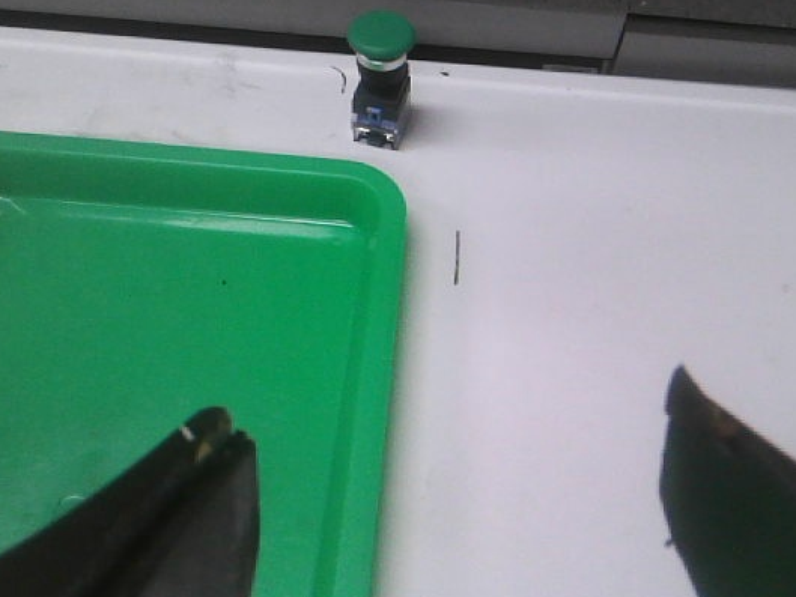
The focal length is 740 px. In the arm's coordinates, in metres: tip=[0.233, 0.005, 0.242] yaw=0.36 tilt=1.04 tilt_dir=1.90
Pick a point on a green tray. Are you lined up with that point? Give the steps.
Green tray: pixel (148, 284)
Where the gripper would land if lowered vertically: below the picture
Gap right in the picture ≈ -0.149 m
Gap up in the picture ≈ 0.185 m
Picture right, in the arm's axes = (cos(yaw), sin(yaw)) = (cos(0.36), sin(0.36)) = (0.936, 0.352)
Picture up, in the arm's axes = (-sin(yaw), cos(yaw)) = (-0.352, 0.936)
Move = gap right × picture right + gap up × picture up = -0.149 × (0.936, 0.352) + 0.185 × (-0.352, 0.936) = (-0.205, 0.121) m
Target = tip + move = (0.233, 0.005) + (-0.205, 0.121) = (0.028, 0.126) m
Distance to move = √((-0.205)² + 0.121²) = 0.238 m
Lined up (within 0.02 m)? 0.238 ≥ 0.02, so no
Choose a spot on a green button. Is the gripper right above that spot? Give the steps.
Green button: pixel (381, 36)
Where the gripper would land if lowered vertically: below the picture
Gap right in the picture ≈ -0.029 m
Gap up in the picture ≈ 0.306 m
Picture right, in the arm's axes = (cos(yaw), sin(yaw)) = (cos(0.36), sin(0.36)) = (0.936, 0.352)
Picture up, in the arm's axes = (-sin(yaw), cos(yaw)) = (-0.352, 0.936)
Move = gap right × picture right + gap up × picture up = -0.029 × (0.936, 0.352) + 0.306 × (-0.352, 0.936) = (-0.135, 0.276) m
Target = tip + move = (0.233, 0.005) + (-0.135, 0.276) = (0.098, 0.281) m
Distance to move = √((-0.135)² + 0.276²) = 0.307 m
Lined up (within 0.02 m)? 0.307 ≥ 0.02, so no
